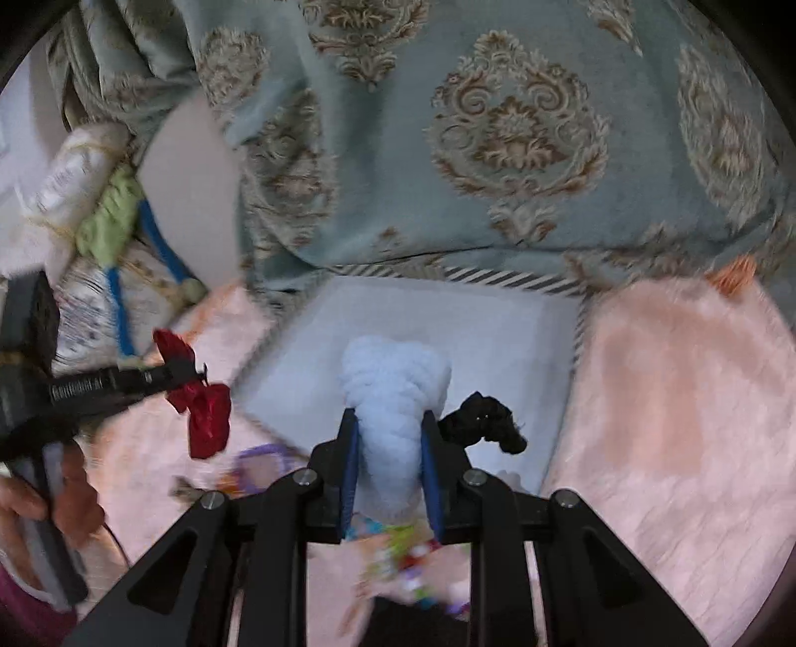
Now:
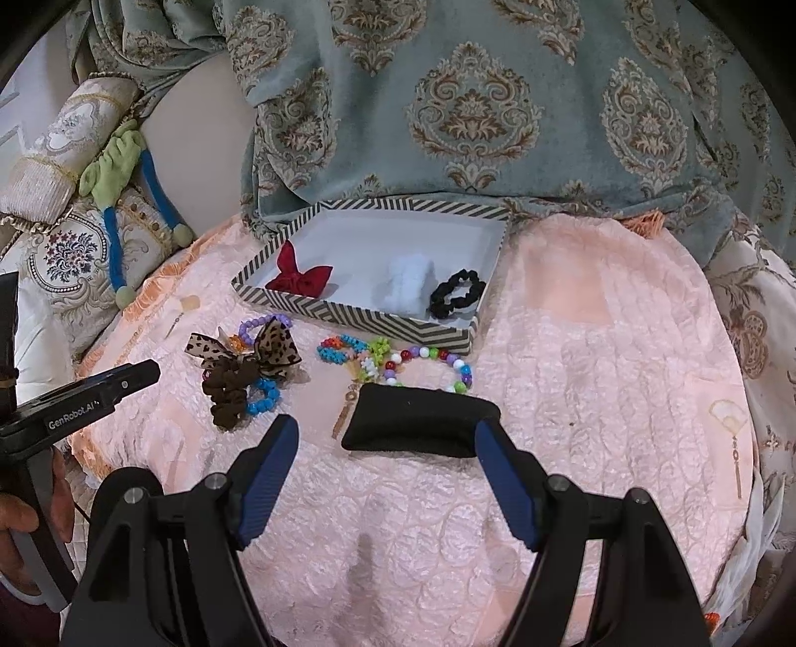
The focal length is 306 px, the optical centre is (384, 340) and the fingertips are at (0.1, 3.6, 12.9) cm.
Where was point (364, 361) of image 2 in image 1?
[379, 551]
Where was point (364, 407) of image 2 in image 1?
[376, 623]
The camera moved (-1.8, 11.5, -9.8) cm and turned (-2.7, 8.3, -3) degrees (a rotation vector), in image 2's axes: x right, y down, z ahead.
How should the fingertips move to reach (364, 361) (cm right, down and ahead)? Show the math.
Same point in image 1: (379, 551)
Lens distortion: too large to triangulate
Depth ≈ 27.2 cm
Right of the camera = (x - centre x) × depth / focal length = (364 - 384) × 27.2 / 306 = -1.8 cm
Down from the camera = (y - centre y) × depth / focal length = (361 - 340) × 27.2 / 306 = 1.9 cm
Offset = (right, down, depth) - fingertips = (-1.8, 1.9, 27.2) - (0.1, 3.6, 12.9) = (-1.9, -1.7, 14.3) cm
Would the fingertips close on that exact spot? no
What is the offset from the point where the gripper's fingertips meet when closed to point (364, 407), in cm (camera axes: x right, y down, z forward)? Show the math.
Same point in image 1: (376, 623)
Lens distortion: too large to triangulate
Depth ≈ 21.3 cm
Right of the camera = (x - centre x) × depth / focal length = (364 - 384) × 21.3 / 306 = -1.4 cm
Down from the camera = (y - centre y) × depth / focal length = (407 - 340) × 21.3 / 306 = 4.7 cm
Offset = (right, down, depth) - fingertips = (-1.4, 4.7, 21.3) - (0.1, 3.6, 12.9) = (-1.5, 1.1, 8.4) cm
Would the fingertips close on that exact spot? no
